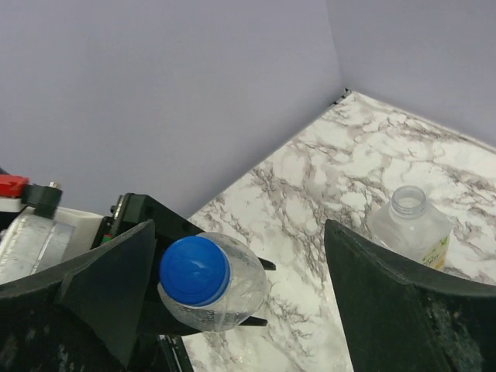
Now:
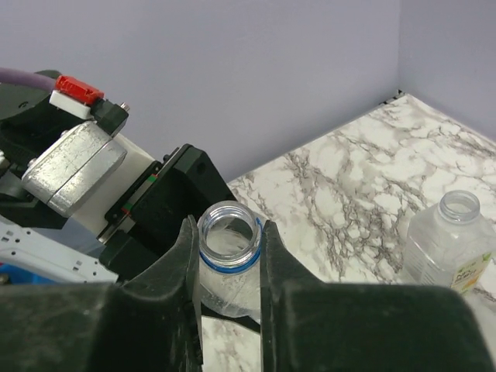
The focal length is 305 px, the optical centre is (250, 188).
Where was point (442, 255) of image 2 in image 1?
[404, 248]
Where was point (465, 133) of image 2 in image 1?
[411, 120]
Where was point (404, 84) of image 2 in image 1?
[348, 83]
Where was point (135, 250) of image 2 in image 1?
moved
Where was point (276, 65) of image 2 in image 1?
[223, 89]
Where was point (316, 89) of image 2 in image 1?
[267, 103]
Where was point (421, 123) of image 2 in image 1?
[371, 117]
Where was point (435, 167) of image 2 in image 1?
[391, 157]
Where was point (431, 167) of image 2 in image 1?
[387, 158]
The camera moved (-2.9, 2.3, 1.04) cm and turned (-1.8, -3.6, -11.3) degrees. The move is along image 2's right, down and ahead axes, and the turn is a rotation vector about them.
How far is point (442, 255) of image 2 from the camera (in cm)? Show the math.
In image 1: (404, 248)
Lens distortion: small
With the camera's turn undone = (404, 248) rotated by (1.8, 3.6, 11.3) degrees = (413, 272)
Parallax in x = 413 - 442 = -29 px
Pixels from centre = 413 - 250 = 163 px
Depth = (focal length · move right - pixels from centre · move ahead) / parallax = (305 · (-2.9) - 163 · 1.04) / (-29) = (-884.5 - 169.52) / (-29) = -1054.02 / (-29) = 36.3 cm
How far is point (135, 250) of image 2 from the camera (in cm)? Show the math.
In image 1: it moved, so can't triangulate
Estimated depth ≈ 17.5 cm
